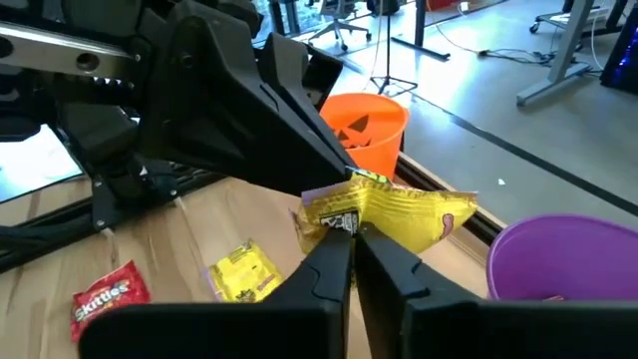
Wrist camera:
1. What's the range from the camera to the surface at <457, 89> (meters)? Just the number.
2.45
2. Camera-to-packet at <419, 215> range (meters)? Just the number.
0.11
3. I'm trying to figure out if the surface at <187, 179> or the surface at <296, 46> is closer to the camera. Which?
surface at <296, 46>
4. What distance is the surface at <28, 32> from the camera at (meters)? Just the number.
0.09
